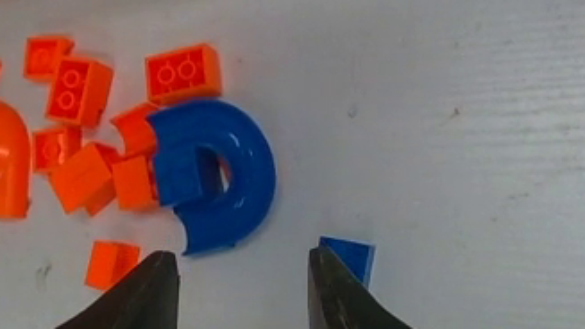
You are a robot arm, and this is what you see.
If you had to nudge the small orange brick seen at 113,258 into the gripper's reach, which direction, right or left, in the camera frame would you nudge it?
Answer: right
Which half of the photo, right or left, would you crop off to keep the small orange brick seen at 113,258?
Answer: right
